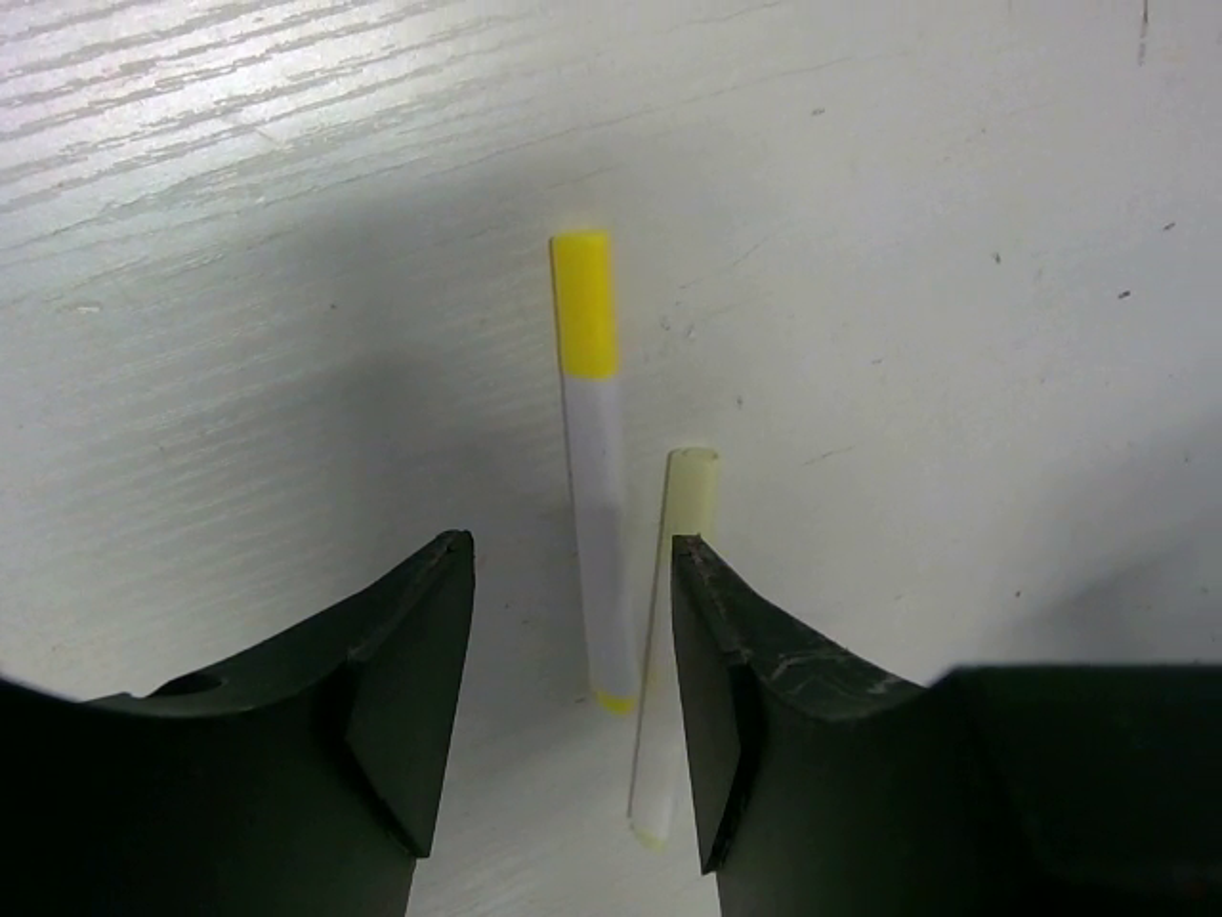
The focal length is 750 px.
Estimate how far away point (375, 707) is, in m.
0.09
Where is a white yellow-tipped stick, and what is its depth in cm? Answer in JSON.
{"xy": [690, 505], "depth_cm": 19.0}
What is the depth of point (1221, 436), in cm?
25.3
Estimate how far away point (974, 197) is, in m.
0.19
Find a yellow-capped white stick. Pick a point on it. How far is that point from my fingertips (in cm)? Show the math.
Where the fingertips would meet: at (569, 550), depth ≈ 14.9 cm
Yellow-capped white stick: at (583, 281), depth ≈ 16.3 cm
Forward = object depth - fingertip depth = 16.3 - 14.9 = 1.4 cm
Right of the fingertips ≈ 0.2 cm
Down from the fingertips ≈ -5.7 cm
Distance = √(forward² + right² + down²) = √(1.4² + 0.2² + (-5.7)²) = 5.9 cm
